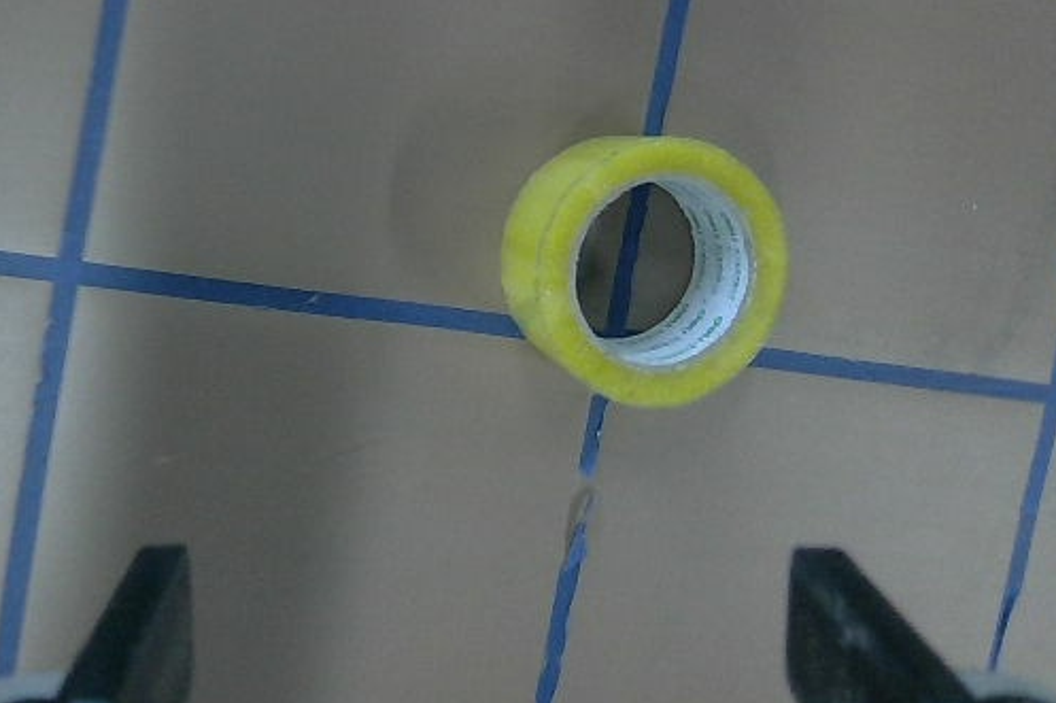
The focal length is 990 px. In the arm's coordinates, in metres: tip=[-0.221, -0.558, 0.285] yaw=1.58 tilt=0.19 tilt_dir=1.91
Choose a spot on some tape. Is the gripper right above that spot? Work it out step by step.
Tape: at (670, 364)
Where the gripper would land: (325, 320)
Offset right in the image ≈ 0.140 m
Offset up in the image ≈ -0.018 m
Image right, in the arm's axes = (cos(yaw), sin(yaw)) = (cos(1.58), sin(1.58)) = (-0.009, 1.000)
Image up, in the arm's axes = (-sin(yaw), cos(yaw)) = (-1.000, -0.009)
Move = offset right × image right + offset up × image up = 0.140 × (-0.009, 1.000) + (-0.018) × (-1.000, -0.009) = (0.017, 0.140) m
Target = tip + move = (-0.221, -0.558) + (0.017, 0.140) = (-0.204, -0.418) m
Distance to move = √(0.017² + 0.140²) = 0.141 m
Lined up (within 0.02 m)? 0.141 ≥ 0.02, so no
